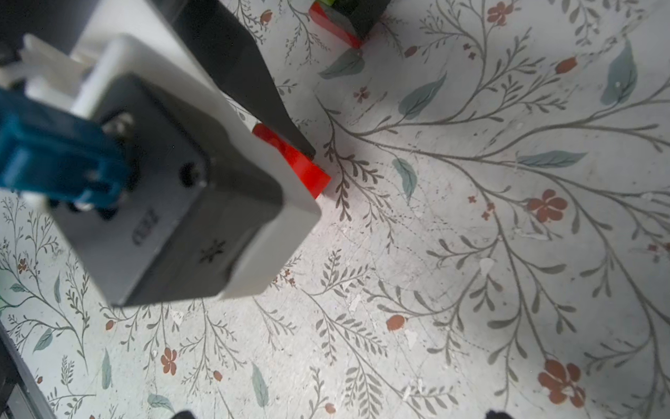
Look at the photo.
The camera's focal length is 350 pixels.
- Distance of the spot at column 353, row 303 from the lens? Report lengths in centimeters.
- 20.6 cm.
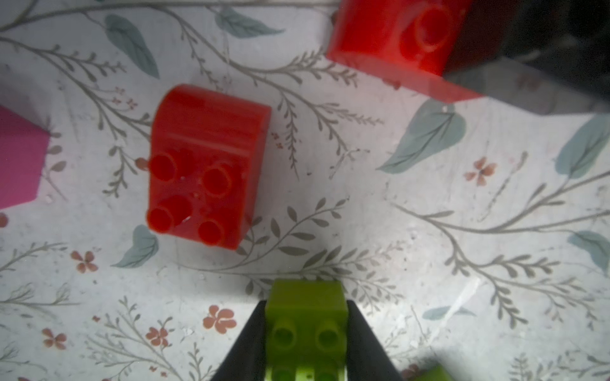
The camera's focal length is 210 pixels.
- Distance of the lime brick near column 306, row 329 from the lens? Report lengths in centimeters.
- 7.8 cm.
